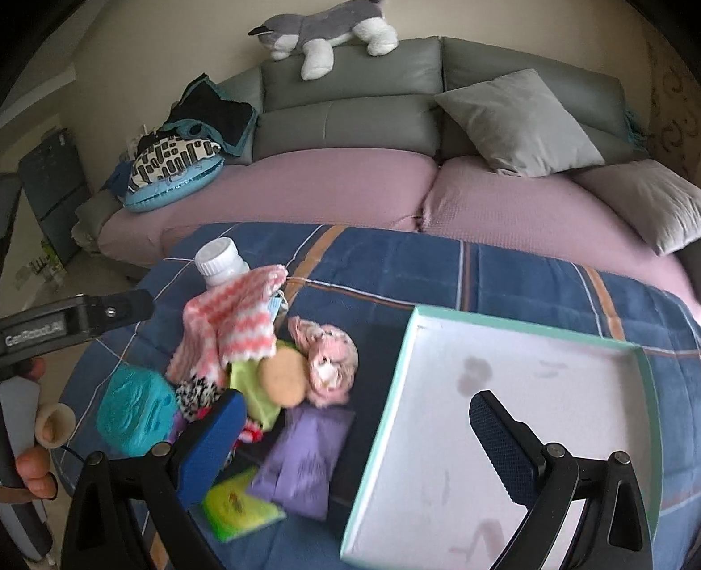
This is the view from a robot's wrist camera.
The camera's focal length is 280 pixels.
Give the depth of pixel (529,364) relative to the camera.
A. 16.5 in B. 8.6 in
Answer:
B. 8.6 in
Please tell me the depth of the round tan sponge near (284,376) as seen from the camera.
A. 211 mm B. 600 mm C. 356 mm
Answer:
A. 211 mm
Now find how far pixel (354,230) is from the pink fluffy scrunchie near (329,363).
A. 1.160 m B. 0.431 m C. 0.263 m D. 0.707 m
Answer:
C. 0.263 m
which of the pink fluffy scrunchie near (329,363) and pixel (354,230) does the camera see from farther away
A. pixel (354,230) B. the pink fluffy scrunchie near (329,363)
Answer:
A. pixel (354,230)
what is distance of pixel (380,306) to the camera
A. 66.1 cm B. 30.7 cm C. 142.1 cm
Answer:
B. 30.7 cm
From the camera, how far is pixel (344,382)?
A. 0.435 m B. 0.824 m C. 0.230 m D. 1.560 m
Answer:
C. 0.230 m
